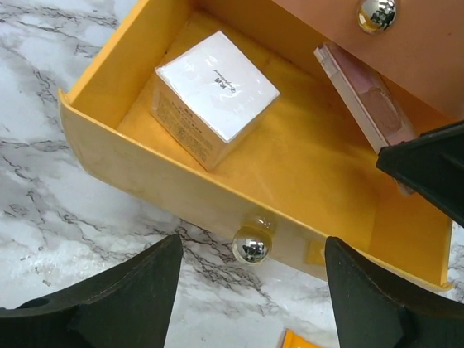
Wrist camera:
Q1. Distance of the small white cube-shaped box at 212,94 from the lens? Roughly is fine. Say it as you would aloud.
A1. Nineteen centimetres

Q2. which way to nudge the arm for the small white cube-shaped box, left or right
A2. Left

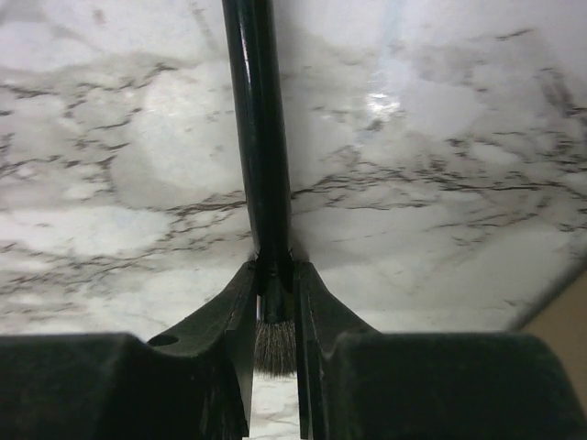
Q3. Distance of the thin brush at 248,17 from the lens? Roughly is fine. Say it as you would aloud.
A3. Nine centimetres

